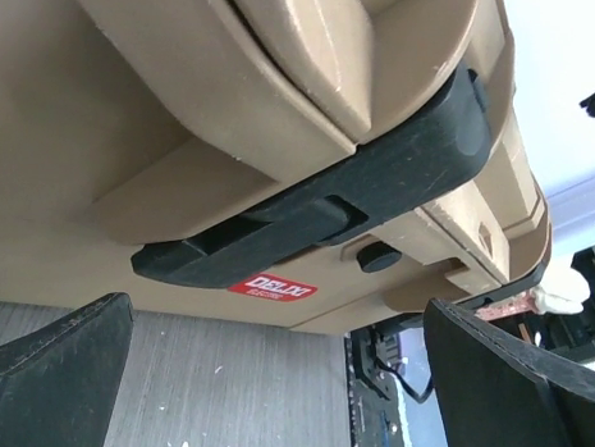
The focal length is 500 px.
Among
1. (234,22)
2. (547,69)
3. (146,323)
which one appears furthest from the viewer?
(547,69)

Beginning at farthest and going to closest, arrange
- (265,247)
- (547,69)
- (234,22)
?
(547,69), (265,247), (234,22)

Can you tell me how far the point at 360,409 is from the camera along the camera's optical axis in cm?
47.5

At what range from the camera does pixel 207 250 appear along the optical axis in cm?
14.3

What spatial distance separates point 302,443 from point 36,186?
11.70 inches

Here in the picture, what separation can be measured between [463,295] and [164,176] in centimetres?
25.2

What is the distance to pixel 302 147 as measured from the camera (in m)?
0.107

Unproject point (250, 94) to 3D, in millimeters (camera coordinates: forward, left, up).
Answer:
(88, 8, 22)

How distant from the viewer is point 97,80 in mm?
109

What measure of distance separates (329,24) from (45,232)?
0.375 feet

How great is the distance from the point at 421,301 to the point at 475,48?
0.767 feet

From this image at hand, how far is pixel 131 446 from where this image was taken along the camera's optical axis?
233mm

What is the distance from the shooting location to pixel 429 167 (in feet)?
0.440

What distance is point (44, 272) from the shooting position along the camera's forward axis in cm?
18.3

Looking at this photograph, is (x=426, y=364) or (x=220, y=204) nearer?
(x=220, y=204)

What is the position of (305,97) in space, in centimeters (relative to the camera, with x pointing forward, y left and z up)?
(9.5, -0.1, 2.3)

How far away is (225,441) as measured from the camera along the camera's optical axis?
29.3 centimetres

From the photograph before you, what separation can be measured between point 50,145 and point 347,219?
0.084 meters

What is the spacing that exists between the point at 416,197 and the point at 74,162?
0.095 metres

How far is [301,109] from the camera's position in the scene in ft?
0.312

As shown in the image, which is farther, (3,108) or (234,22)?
(3,108)

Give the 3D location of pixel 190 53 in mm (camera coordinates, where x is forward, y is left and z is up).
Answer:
(83, 18, 28)

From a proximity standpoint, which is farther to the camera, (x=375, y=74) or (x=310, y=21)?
(x=375, y=74)
